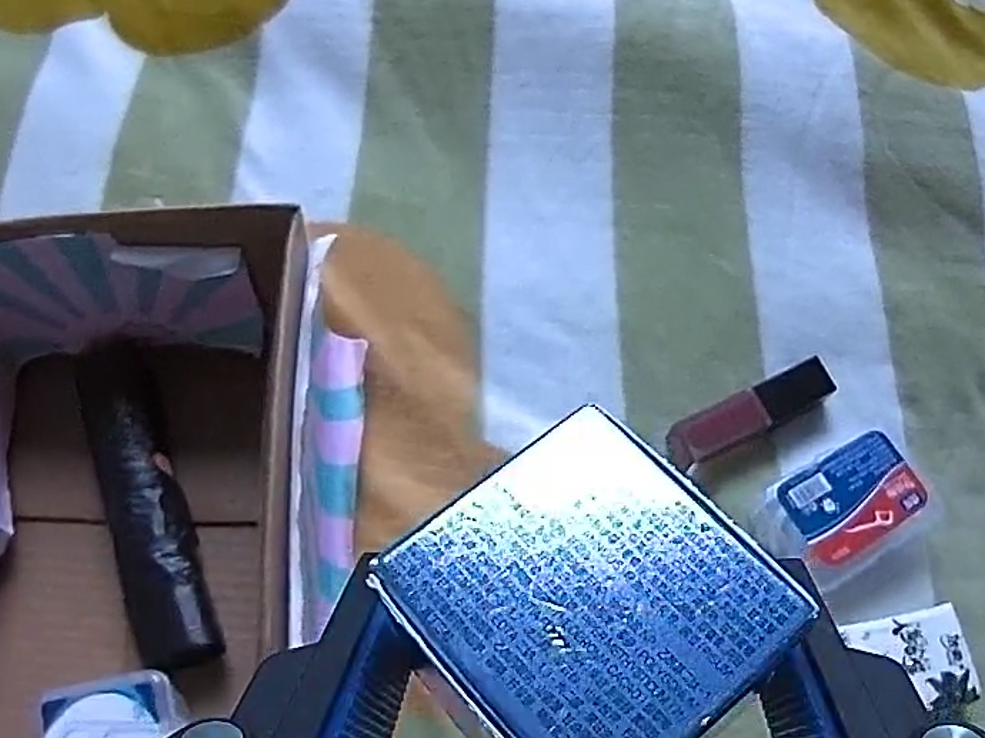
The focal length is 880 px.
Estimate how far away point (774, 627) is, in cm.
10.0
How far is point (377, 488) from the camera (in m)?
0.373
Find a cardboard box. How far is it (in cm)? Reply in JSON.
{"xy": [49, 627], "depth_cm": 31.7}
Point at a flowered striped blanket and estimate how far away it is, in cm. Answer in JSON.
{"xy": [651, 92], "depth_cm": 46.8}
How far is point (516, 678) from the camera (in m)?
0.097
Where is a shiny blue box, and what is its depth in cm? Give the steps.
Pixel: (587, 607)
Edges: (459, 726), (700, 492)
Apparent size = sqrt((700 - 459)^2 + (726 - 492)^2) = 336 px
Actual size: about 4.1 cm
Depth = focal length * actual size / apparent size = 880 * 4.1 / 336 = 10.7 cm
